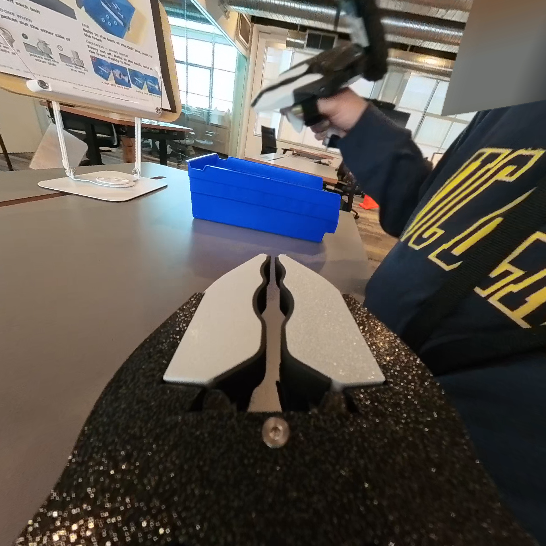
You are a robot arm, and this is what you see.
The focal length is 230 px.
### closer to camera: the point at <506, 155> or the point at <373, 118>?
the point at <506, 155>

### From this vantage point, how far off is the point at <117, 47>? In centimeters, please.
44.5 centimetres

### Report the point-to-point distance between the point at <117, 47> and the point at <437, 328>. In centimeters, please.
69.2 centimetres

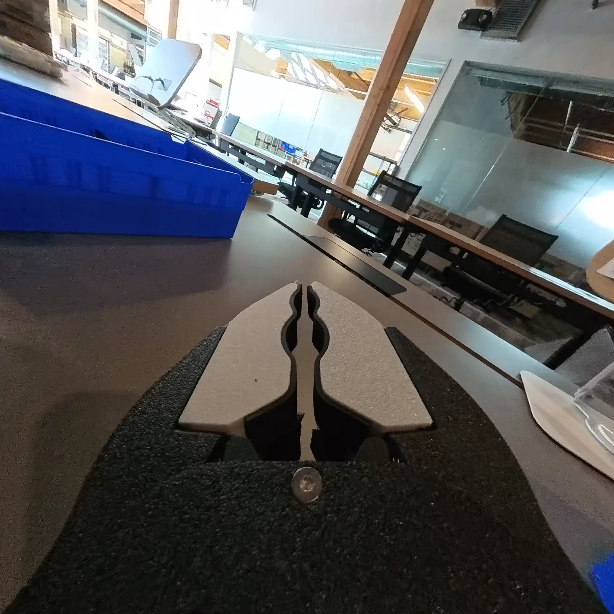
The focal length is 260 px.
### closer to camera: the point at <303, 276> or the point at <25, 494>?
the point at <25, 494>

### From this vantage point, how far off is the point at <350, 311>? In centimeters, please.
10.2 centimetres

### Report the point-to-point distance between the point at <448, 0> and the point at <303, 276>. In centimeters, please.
471.4 centimetres

